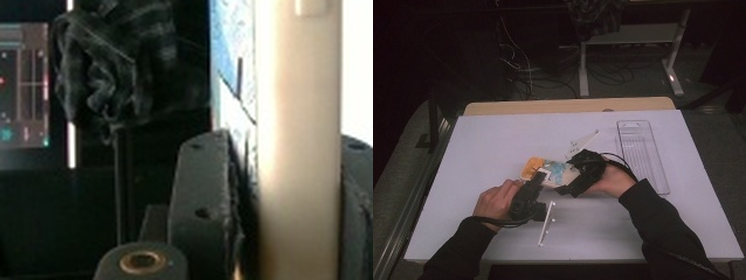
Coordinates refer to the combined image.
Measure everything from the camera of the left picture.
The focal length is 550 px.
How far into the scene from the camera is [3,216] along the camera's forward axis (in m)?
1.28

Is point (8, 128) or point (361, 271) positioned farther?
point (8, 128)

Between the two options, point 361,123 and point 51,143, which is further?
point 51,143

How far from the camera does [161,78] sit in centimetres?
102.1

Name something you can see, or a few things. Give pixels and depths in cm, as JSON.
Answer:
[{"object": "plaid cloth", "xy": [114, 61], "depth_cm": 98.4}]

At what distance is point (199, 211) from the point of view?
81 mm

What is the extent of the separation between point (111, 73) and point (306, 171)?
0.93 meters

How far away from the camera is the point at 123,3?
1.06 meters

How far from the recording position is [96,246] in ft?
4.28

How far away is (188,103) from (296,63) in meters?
1.02

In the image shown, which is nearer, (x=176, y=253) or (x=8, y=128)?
(x=176, y=253)

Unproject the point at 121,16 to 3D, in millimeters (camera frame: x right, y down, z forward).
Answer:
(-120, -234, 1037)

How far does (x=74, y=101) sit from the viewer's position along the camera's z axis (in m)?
1.06

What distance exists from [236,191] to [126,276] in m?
0.03

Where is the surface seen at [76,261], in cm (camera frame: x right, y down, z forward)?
(-25.9, 28.9, 131.5)

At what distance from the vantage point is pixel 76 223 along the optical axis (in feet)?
4.23

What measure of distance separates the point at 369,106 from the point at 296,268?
0.617 ft

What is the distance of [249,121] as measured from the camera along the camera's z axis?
0.09 metres
